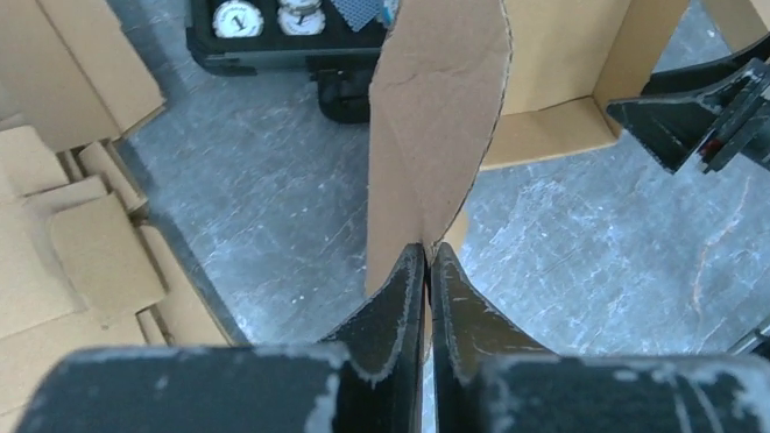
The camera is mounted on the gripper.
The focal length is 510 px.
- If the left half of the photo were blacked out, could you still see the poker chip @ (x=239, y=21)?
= no
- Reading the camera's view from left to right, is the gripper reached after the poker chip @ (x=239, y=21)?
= yes
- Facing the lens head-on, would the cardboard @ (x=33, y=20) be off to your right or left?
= right
